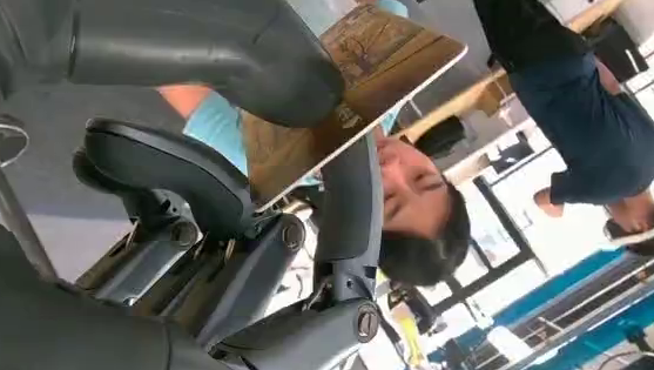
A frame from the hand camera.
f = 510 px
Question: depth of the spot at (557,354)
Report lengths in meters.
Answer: 4.415

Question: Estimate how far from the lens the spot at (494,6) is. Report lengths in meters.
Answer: 2.197

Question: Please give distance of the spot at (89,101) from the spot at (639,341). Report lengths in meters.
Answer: 4.527

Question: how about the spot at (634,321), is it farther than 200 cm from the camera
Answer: Yes

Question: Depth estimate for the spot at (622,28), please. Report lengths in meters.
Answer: 2.930

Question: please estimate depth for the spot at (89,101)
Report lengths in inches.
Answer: 87.3

